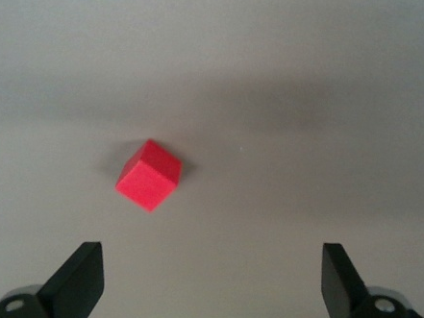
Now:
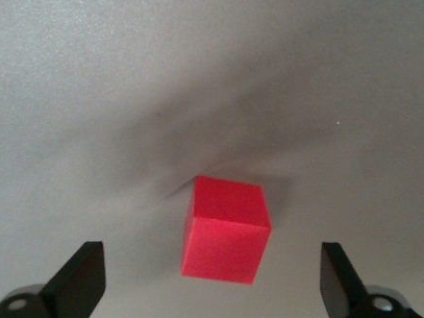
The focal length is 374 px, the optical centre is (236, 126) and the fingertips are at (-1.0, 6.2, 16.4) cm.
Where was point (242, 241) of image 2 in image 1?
[157, 186]
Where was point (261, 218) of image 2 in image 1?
[173, 178]
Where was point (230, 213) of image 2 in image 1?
[160, 168]
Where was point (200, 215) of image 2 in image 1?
[144, 162]
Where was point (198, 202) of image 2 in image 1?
[144, 154]
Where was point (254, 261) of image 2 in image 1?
[157, 200]
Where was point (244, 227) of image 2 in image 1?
[162, 179]
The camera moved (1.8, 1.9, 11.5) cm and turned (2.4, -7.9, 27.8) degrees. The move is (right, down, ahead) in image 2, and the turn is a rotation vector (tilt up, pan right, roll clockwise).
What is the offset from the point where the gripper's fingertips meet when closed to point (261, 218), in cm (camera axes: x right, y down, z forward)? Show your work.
Match in image 1: (173, 178)
Lens distortion: too large to triangulate
Depth by eye ≈ 17.0 cm
Right of the camera = (x - centre x) · depth / focal length = (261 - 236) · 17.0 / 374 = 1.1 cm
Down from the camera = (y - centre y) · depth / focal length = (218 - 126) · 17.0 / 374 = 4.2 cm
Offset = (right, down, depth) - fingertips = (1.1, 4.2, 17.0) - (-1.0, 6.2, 16.4) = (2.1, -2.0, 0.6) cm
If I closed now, would that point be between the fingertips? no
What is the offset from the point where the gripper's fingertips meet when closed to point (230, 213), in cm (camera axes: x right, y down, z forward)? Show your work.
Match in image 1: (160, 168)
Lens distortion: too large to triangulate
Depth by eye ≈ 16.8 cm
Right of the camera = (x - centre x) · depth / focal length = (230 - 236) · 16.8 / 374 = -0.3 cm
Down from the camera = (y - centre y) · depth / focal length = (213 - 126) · 16.8 / 374 = 3.9 cm
Offset = (right, down, depth) - fingertips = (-0.3, 3.9, 16.8) - (-1.0, 6.2, 16.4) = (0.7, -2.3, 0.4) cm
If I closed now, would that point be between the fingertips? no
